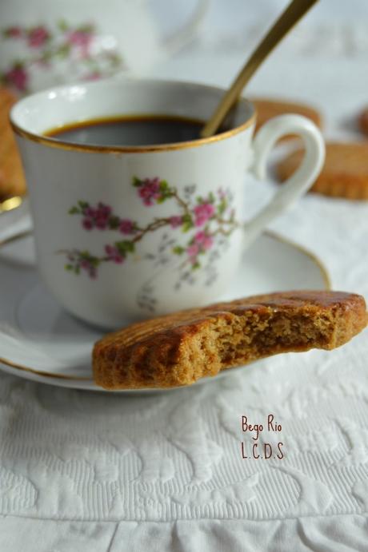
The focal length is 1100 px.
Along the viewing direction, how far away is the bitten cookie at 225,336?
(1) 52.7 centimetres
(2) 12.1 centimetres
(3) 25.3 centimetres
(3)

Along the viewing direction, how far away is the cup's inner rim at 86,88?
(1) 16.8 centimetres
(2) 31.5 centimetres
(2)

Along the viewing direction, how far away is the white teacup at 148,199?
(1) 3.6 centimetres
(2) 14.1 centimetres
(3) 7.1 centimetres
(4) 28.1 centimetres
(4)

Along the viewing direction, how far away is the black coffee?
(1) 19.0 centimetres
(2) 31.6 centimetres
(2)

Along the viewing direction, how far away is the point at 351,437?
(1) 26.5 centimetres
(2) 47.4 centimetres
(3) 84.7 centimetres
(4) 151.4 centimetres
(1)

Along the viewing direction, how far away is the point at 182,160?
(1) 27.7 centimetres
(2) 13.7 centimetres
(1)

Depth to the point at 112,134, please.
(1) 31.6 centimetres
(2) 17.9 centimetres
(1)

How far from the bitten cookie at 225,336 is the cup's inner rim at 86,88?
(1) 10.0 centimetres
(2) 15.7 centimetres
(1)

